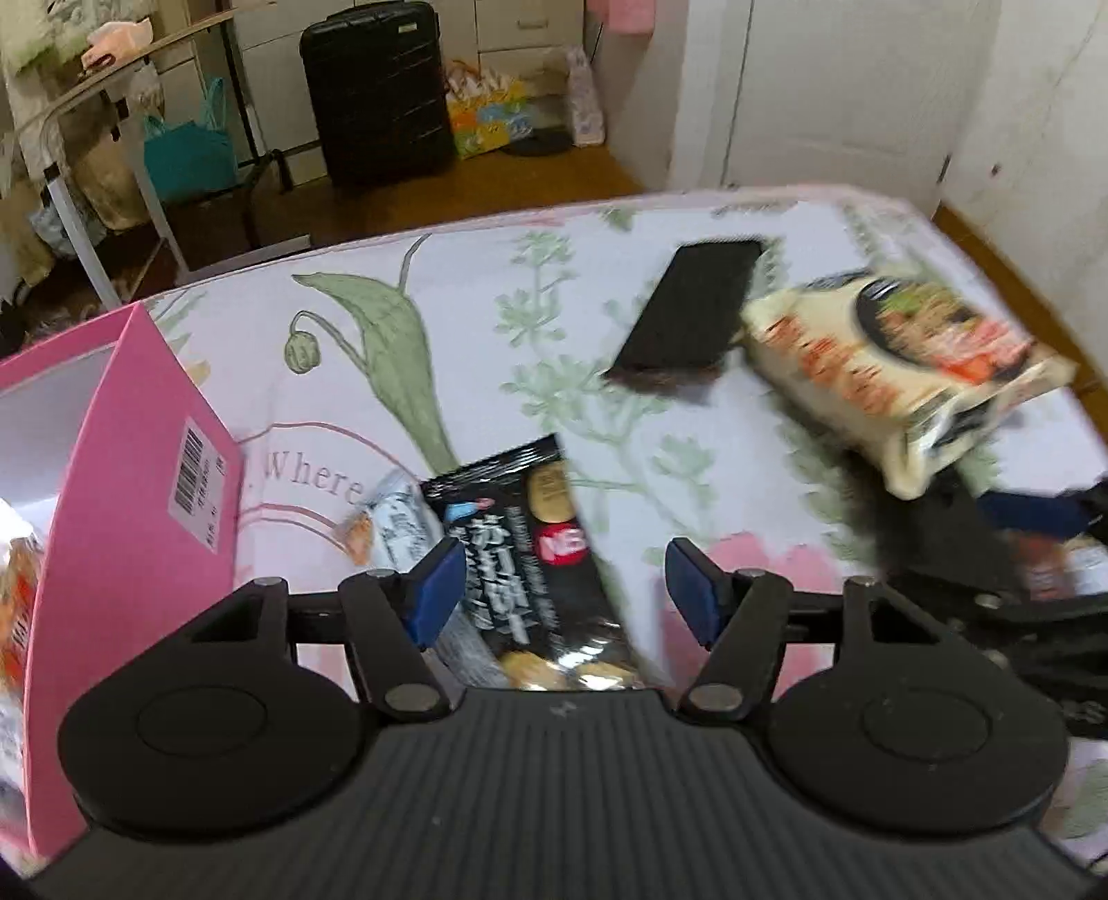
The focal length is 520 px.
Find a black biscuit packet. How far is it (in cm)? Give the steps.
Location: (537, 601)
Opposite edges: (463, 606), (594, 560)
Span in the image = √((594 - 463)² + (606 - 560)²) = 139 px
Physical span ≈ 5.1 cm
Distance = focal length × physical span / span in the image = 520 × 5.1 / 139 = 19.1 cm
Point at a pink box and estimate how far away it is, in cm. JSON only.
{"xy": [132, 561], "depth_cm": 12.6}
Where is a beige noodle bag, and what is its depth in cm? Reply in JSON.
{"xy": [890, 361], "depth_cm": 19.7}
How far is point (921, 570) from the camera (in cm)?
16.0
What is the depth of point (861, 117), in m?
0.99
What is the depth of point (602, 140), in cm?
145.4
